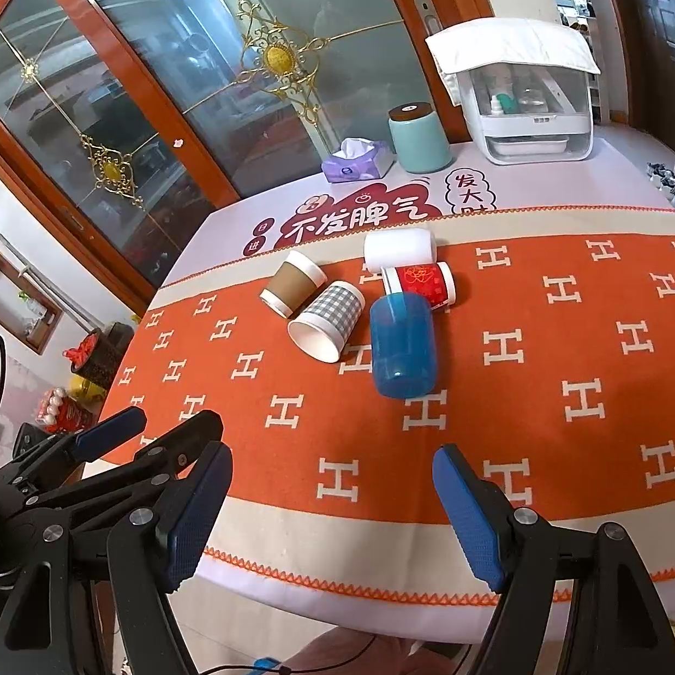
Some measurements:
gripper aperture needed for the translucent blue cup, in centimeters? 6.8
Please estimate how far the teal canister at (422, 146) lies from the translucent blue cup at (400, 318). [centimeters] 44.5
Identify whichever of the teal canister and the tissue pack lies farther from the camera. tissue pack
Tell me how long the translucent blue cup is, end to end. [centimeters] 11.7
